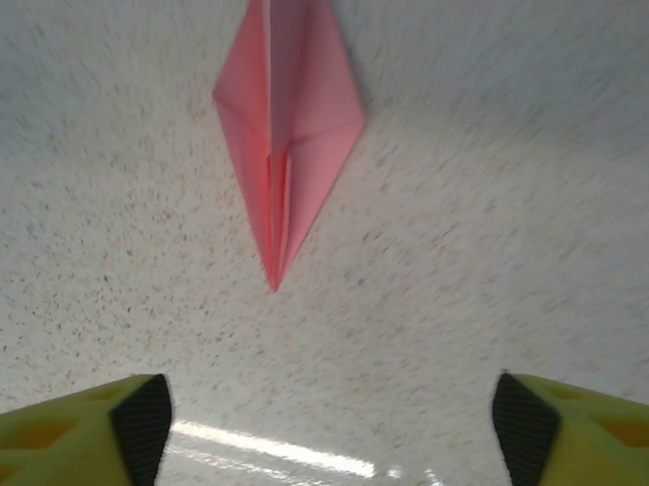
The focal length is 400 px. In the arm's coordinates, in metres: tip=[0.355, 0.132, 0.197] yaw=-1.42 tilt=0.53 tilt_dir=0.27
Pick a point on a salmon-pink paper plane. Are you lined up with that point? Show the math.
Salmon-pink paper plane: at (287, 101)
Going straight down, the gripper lands at: (348, 313)
Error right in the image: about -0.038 m
Error up in the image: about 0.142 m
Image right, in the arm's axes = (cos(yaw), sin(yaw)) = (cos(-1.42), sin(-1.42)) = (0.150, -0.989)
Image up, in the arm's axes = (-sin(yaw), cos(yaw)) = (0.989, 0.150)
Move = error right * image right + error up * image up = -0.038 * (0.150, -0.989) + 0.142 * (0.989, 0.150) = (0.135, 0.059) m
Target = tip + move = (0.355, 0.132) + (0.135, 0.059) = (0.490, 0.191) m
Length of the move = sqrt(0.135^2 + 0.059^2) = 0.147 m
Lined up (within 0.02 m)? 0.147 >= 0.02, so no
